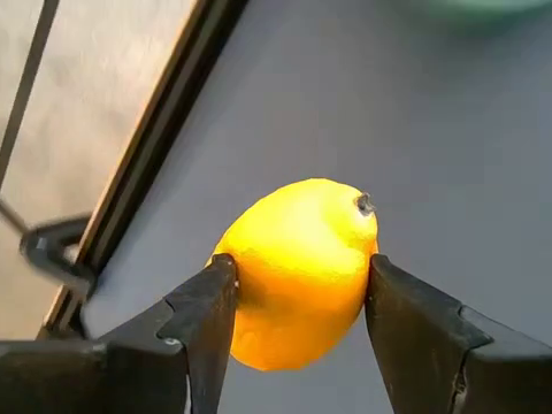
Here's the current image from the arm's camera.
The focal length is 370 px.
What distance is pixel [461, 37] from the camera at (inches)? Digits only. 7.4
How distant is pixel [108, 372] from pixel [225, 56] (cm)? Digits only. 22.6
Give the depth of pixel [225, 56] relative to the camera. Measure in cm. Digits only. 23.4
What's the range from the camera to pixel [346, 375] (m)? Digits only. 0.237
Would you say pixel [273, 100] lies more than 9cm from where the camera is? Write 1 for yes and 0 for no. 1
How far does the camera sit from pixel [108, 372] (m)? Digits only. 0.038
